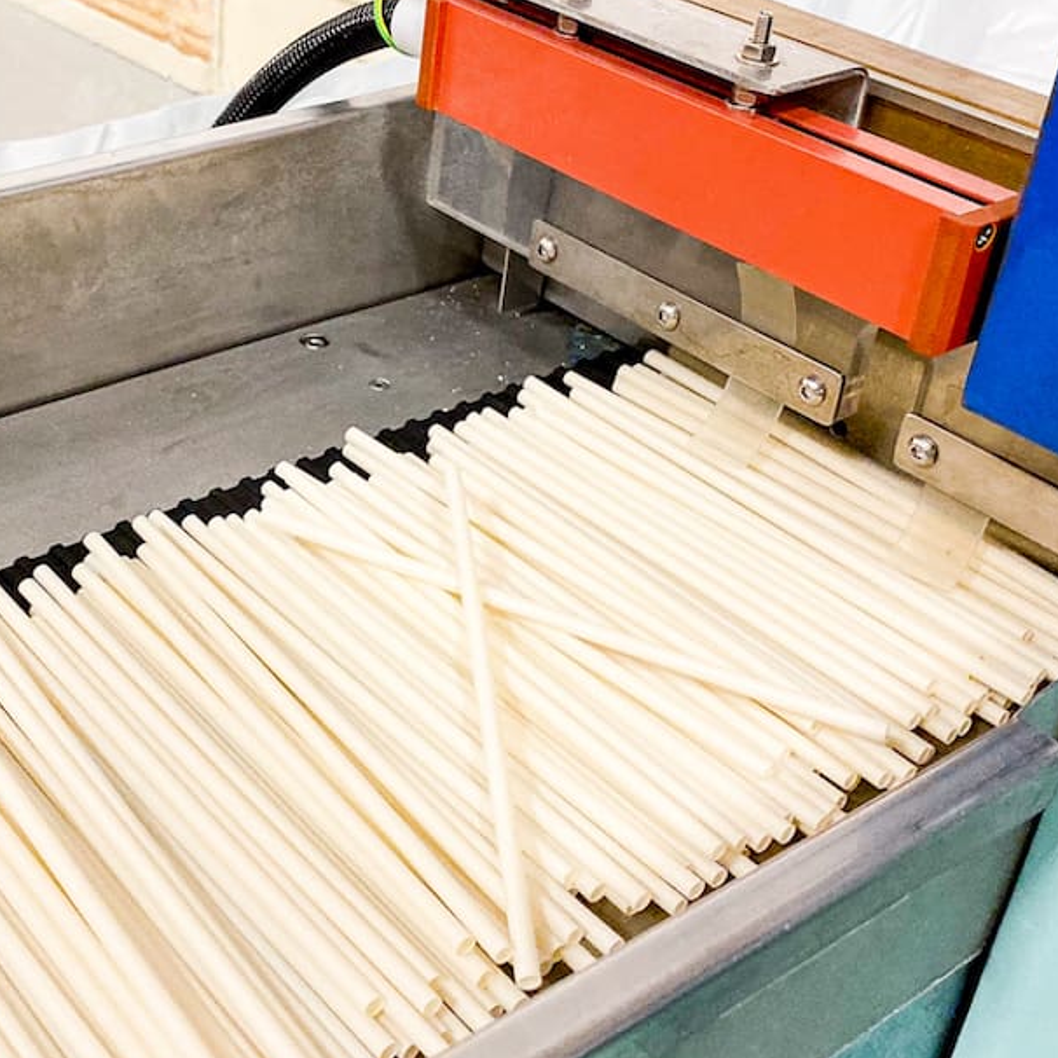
- Are the camera and the red machine component @ (728, 168) less than 100 cm apart? (yes/no)
- yes
- Which is farther from the spot the photo was taken from, the black corrugated hose @ (311, 58) or the metal clamp @ (695, 325)? Answer in a sentence.
- Of the black corrugated hose @ (311, 58) and the metal clamp @ (695, 325), the more distant from the viewpoint is the black corrugated hose.
- From where the camera is, is point (365, 212) the more distant one compared to point (680, 561)? (yes/no)
- yes
- Point (924, 416) closer than 100 cm to the lens? (yes/no)
- yes
- What's the range from the camera to point (453, 922), in cm? Answer in a sentence.
- From the viewpoint of this photo, point (453, 922) is 54.7 cm away.
